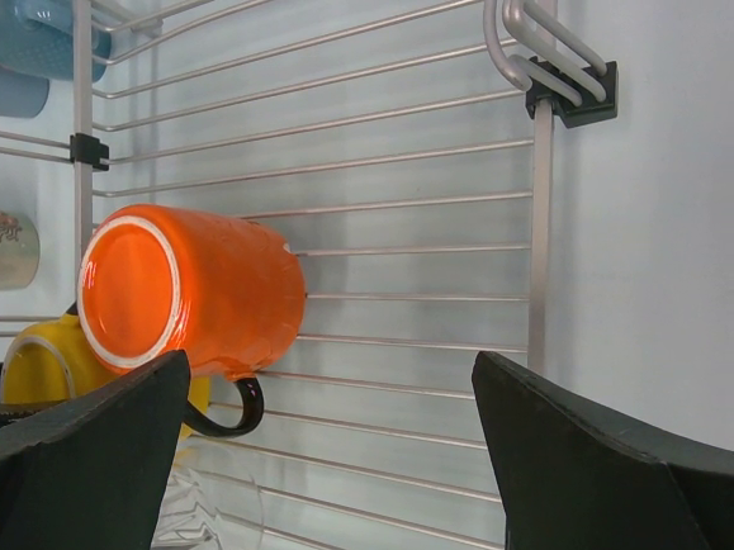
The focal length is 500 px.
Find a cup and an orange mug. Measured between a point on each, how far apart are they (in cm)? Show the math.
Cup: at (208, 535), depth ≈ 26.8 cm
Orange mug: at (203, 284), depth ≈ 21.8 cm
Offset across the image ≈ 13.5 cm
Depth offset = 26.8 - 21.8 = 5.0 cm
Distance = √(offset across the image² + depth offset²) = √(13.5² + 5.0²) = 14.4 cm
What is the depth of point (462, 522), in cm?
28.2
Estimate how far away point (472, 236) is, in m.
0.277
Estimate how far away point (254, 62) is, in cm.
34.6
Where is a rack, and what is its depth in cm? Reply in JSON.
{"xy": [360, 127], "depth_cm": 30.8}
